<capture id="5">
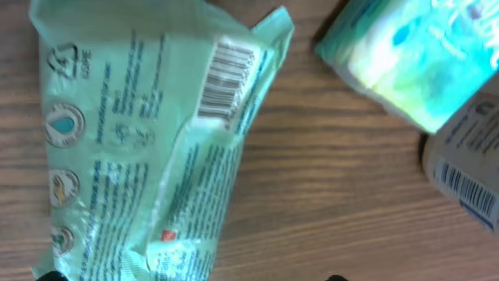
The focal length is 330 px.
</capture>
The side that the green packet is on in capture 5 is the left.
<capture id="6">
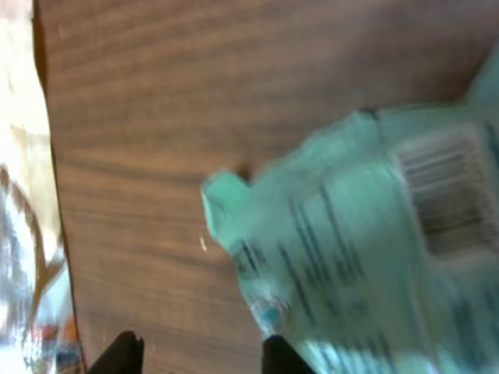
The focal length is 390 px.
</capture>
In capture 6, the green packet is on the right.
